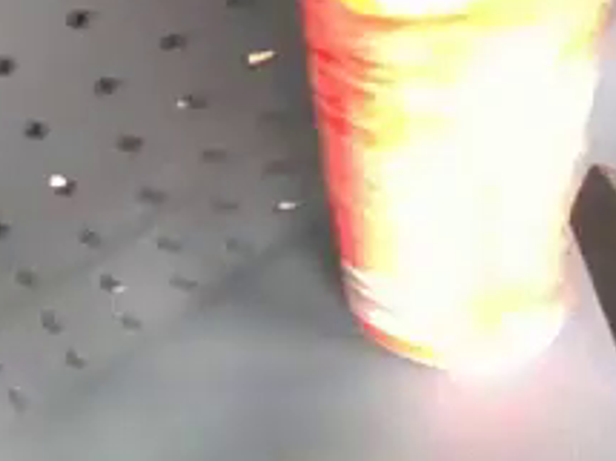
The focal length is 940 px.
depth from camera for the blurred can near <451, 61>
0.230 metres
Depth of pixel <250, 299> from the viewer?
0.358 metres
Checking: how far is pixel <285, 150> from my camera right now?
0.346 metres
